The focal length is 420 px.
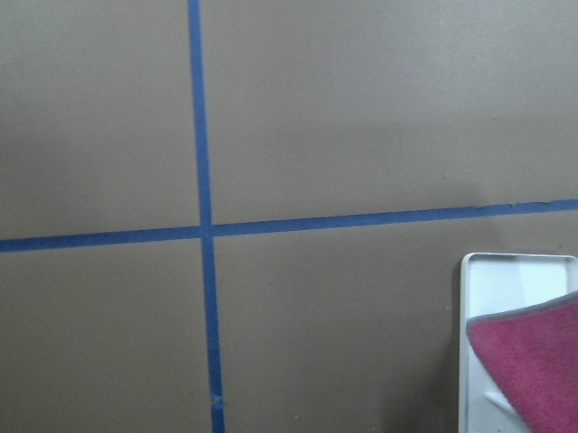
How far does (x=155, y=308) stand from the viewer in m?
0.333

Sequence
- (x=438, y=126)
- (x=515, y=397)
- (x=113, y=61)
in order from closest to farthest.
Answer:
(x=515, y=397) → (x=113, y=61) → (x=438, y=126)

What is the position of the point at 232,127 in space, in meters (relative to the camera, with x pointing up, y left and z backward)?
(0.076, 0.047, -0.348)

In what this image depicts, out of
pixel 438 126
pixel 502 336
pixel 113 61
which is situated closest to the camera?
pixel 502 336

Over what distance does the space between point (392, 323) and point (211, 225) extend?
17.1 cm

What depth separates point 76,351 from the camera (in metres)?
0.325

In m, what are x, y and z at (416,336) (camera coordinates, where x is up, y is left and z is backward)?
(-0.099, -0.107, -0.354)

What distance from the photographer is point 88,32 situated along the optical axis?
34.0 cm

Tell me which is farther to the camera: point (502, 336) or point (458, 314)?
point (458, 314)

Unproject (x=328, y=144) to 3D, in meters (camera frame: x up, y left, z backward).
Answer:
(0.063, -0.033, -0.355)

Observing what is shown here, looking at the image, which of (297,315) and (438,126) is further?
(438,126)

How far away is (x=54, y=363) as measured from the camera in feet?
1.058

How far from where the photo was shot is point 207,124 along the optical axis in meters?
0.346

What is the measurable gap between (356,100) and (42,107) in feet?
0.837

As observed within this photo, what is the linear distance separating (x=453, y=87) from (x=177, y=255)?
27.8 cm

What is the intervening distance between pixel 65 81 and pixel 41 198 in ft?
0.315

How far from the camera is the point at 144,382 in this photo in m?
0.329

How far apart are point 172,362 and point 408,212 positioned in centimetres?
22.9

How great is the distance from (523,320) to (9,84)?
42.9 cm

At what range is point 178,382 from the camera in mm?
331

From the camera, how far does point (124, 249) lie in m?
0.333

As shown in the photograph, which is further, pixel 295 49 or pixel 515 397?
pixel 295 49

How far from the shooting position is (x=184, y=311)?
0.335m
